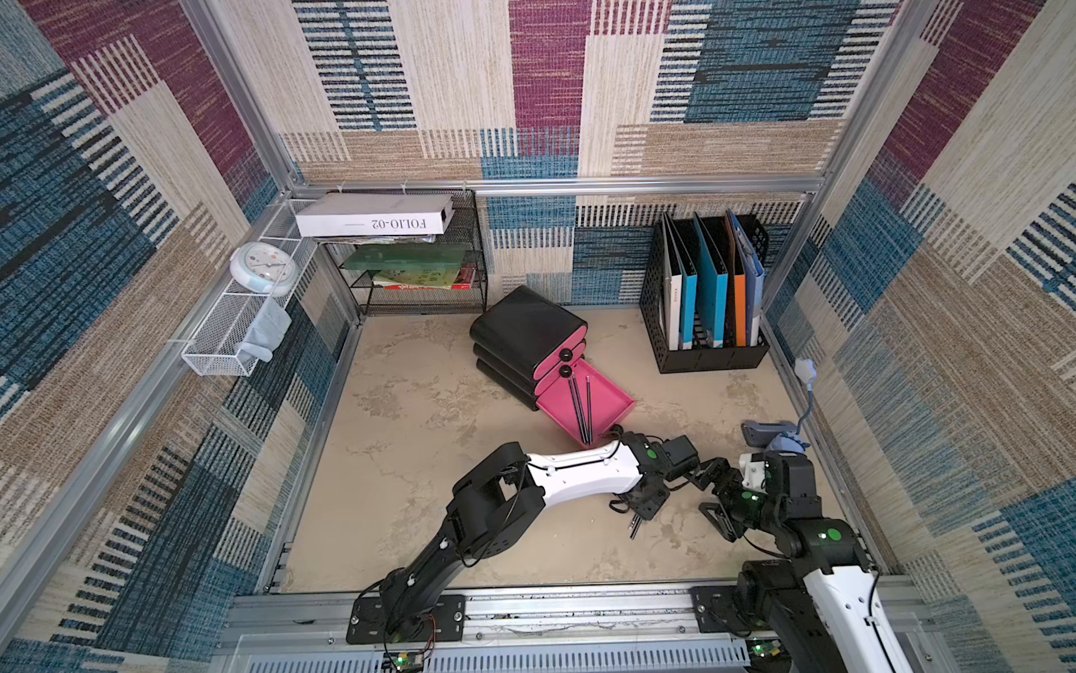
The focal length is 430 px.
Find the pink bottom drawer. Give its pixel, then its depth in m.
(610, 401), 1.019 m
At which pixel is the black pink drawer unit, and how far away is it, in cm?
(537, 360), 88.4 cm
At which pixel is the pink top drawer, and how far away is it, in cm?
(565, 347), 92.4 cm
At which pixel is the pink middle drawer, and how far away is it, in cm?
(551, 376), 94.9 cm
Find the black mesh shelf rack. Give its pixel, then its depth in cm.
(444, 273), 104.3 cm
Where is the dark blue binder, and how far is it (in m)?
(751, 263), 0.900 m
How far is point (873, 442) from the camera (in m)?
0.862
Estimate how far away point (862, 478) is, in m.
0.897
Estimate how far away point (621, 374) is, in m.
1.076
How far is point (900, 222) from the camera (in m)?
0.780
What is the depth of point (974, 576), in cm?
67.0
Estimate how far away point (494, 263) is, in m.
1.150
